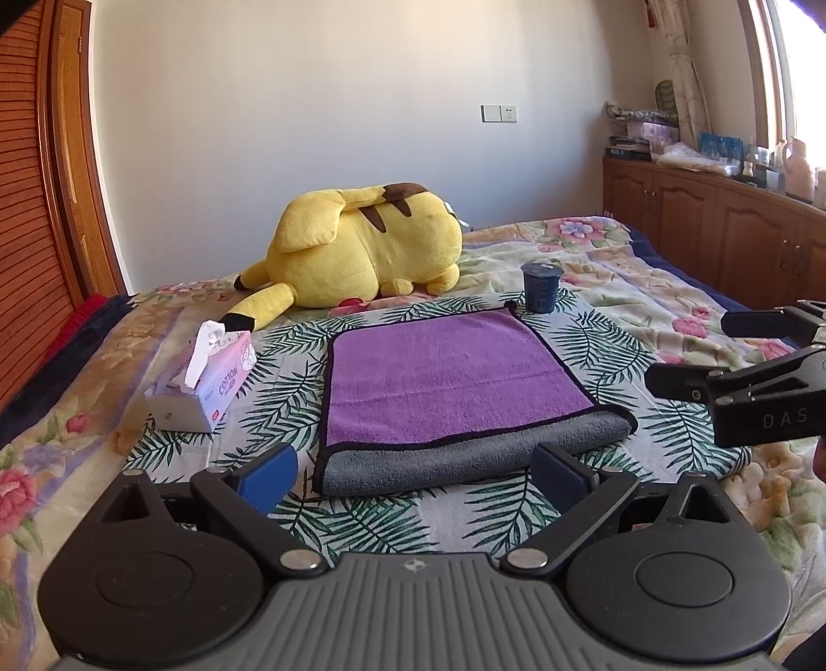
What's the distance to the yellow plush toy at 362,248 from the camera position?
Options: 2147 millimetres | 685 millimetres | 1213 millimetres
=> 685 millimetres
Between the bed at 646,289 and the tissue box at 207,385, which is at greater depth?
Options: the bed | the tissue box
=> the bed
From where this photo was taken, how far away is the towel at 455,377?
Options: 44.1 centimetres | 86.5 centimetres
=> 44.1 centimetres
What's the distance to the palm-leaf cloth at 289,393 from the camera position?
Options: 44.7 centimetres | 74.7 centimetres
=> 44.7 centimetres
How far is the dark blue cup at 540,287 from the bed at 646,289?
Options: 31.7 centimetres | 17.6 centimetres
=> 31.7 centimetres
